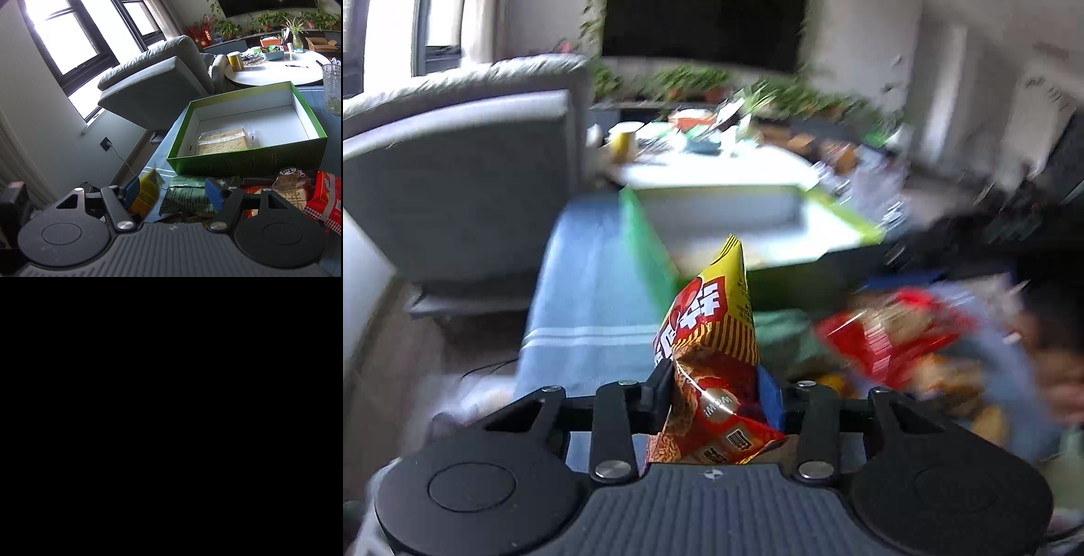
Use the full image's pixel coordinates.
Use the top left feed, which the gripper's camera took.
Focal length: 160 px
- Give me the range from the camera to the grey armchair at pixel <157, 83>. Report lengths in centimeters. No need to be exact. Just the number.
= 60
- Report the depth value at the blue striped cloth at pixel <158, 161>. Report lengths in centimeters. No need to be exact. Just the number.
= 39
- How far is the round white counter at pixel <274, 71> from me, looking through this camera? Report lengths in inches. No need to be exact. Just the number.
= 26
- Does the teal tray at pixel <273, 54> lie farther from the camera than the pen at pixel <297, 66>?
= yes
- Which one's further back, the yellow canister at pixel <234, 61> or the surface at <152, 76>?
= yellow canister at pixel <234, 61>
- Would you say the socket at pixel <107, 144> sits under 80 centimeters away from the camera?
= no
